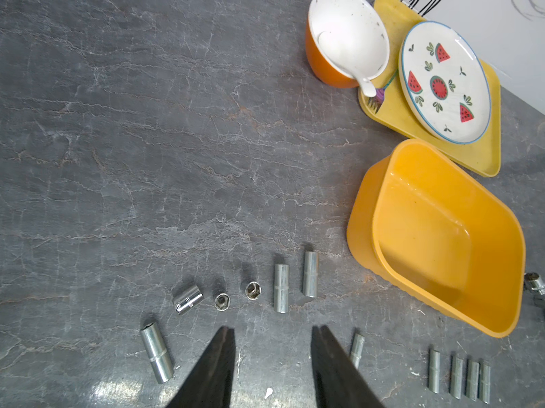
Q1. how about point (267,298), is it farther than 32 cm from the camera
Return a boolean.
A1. False

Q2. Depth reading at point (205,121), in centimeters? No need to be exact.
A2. 26 cm

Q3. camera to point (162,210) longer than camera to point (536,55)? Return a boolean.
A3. False

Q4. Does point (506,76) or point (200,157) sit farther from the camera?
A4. Point (506,76)

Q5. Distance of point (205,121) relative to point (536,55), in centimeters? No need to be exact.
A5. 64 cm

